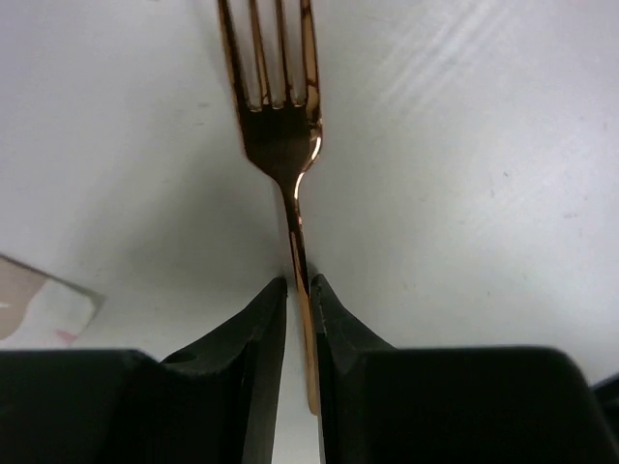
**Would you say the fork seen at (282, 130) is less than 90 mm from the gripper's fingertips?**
yes

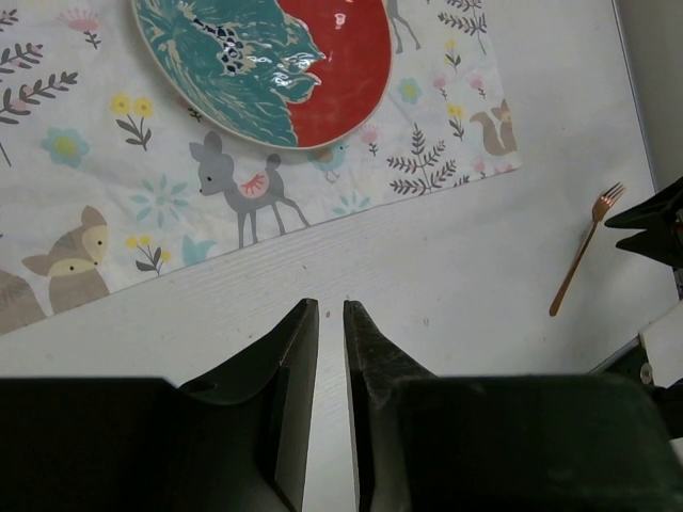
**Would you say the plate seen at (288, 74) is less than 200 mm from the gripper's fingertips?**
no

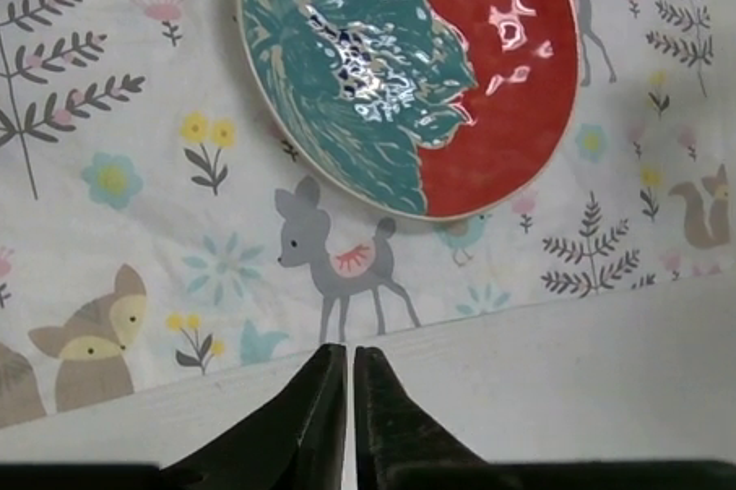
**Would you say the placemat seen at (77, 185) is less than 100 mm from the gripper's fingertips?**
no

